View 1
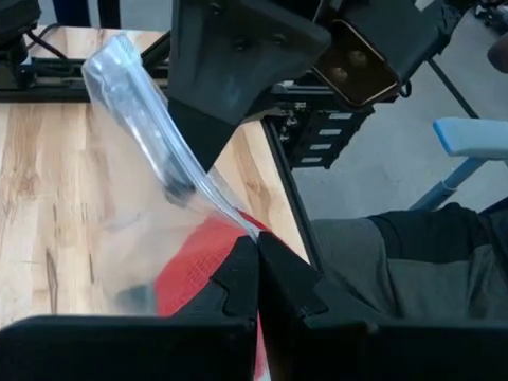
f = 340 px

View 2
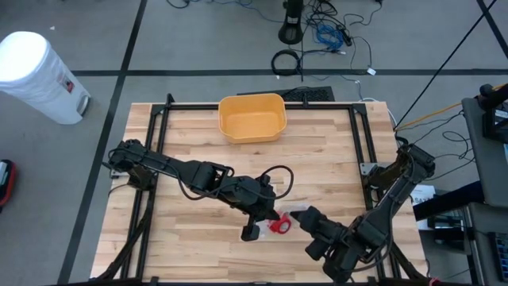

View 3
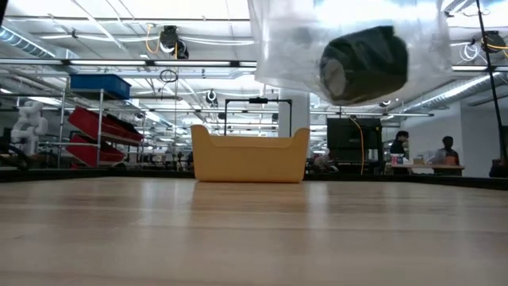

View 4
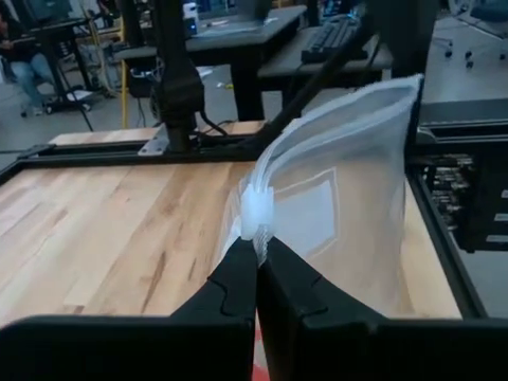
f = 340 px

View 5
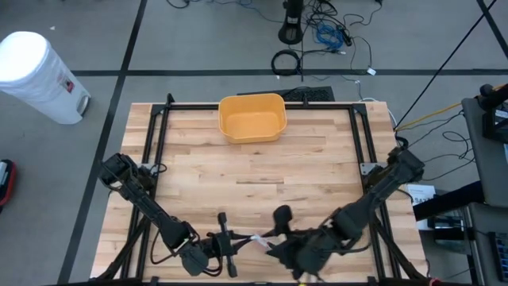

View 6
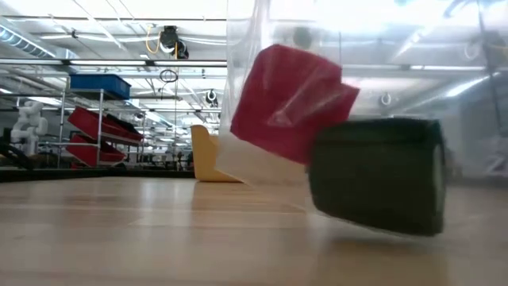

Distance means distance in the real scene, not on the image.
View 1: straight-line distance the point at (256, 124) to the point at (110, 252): 0.304 m.
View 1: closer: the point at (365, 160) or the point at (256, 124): The point at (256, 124).
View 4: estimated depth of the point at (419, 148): 0.542 m.
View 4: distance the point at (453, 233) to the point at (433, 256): 0.289 m.
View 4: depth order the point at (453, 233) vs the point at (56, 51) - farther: The point at (56, 51).
